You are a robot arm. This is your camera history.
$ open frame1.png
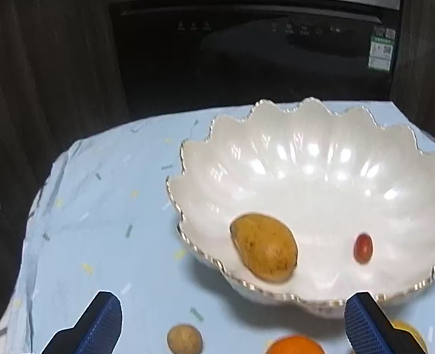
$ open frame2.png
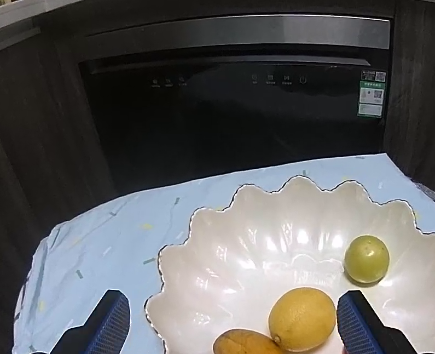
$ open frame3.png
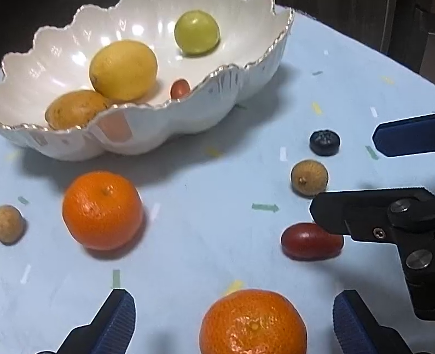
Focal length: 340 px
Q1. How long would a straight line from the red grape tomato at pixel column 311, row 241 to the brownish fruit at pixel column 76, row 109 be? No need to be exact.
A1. 0.19 metres

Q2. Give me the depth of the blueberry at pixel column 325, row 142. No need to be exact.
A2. 0.22 metres

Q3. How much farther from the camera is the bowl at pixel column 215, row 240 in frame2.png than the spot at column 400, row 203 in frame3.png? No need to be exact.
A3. 0.25 metres

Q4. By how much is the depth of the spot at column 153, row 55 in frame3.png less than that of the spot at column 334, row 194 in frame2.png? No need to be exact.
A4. 0.08 metres

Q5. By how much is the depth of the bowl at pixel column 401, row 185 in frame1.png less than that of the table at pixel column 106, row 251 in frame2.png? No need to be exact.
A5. 0.07 metres

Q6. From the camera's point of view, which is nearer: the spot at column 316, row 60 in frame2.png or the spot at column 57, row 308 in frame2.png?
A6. the spot at column 57, row 308 in frame2.png

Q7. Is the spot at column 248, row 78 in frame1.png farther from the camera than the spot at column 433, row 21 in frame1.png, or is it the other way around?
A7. the spot at column 248, row 78 in frame1.png

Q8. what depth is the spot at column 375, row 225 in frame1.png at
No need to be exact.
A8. 0.32 metres

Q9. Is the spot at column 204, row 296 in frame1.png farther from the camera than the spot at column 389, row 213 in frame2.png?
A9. no

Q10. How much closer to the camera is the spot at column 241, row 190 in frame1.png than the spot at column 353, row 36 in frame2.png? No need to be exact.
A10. 0.11 metres

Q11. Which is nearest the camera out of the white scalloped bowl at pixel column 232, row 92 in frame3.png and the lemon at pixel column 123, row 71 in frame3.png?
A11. the white scalloped bowl

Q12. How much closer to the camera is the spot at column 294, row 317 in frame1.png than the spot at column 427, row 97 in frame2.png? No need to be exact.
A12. 0.23 metres

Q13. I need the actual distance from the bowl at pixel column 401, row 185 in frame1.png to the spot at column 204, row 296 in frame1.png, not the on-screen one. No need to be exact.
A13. 0.24 metres

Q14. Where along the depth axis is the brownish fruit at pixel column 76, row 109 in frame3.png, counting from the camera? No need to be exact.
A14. 0.23 metres

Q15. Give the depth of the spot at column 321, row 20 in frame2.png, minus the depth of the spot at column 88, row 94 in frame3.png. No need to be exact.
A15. 0.22 metres

